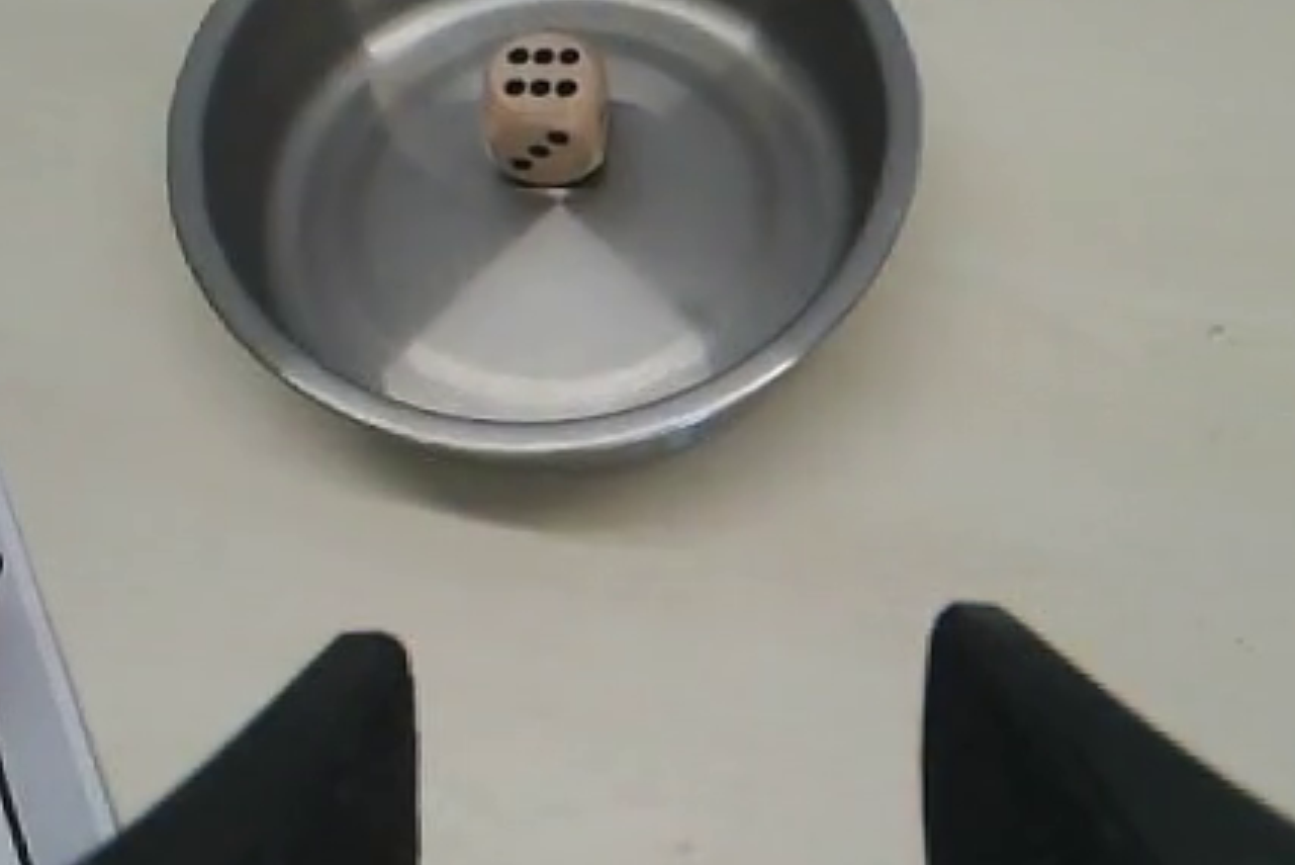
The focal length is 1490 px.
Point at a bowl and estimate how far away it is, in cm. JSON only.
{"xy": [462, 311], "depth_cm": 37.7}
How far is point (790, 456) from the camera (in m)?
0.36
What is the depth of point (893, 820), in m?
0.32
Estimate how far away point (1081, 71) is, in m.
0.40
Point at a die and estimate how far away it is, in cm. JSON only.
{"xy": [541, 77], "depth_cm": 37.0}
